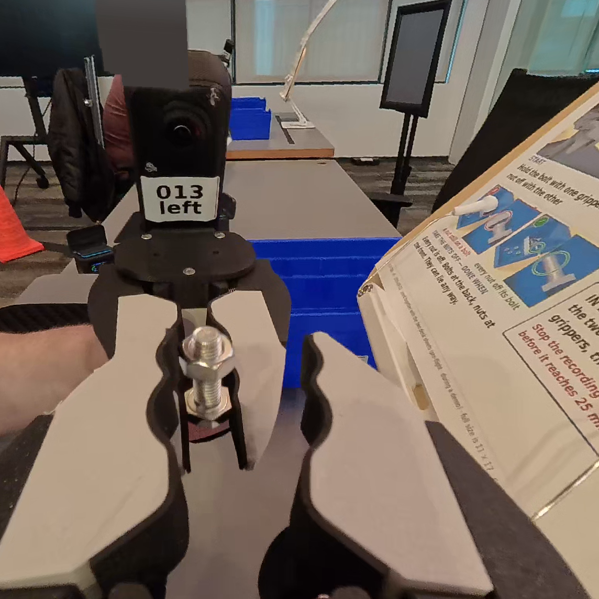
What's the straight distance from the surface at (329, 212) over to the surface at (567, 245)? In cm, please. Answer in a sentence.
Going straight from the surface at (329, 212) to the surface at (567, 245) covers 106.0 centimetres.
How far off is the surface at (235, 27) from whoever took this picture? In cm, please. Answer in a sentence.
The z-distance from the camera to the surface at (235, 27) is 462.9 centimetres.
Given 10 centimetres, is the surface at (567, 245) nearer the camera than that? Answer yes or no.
No.
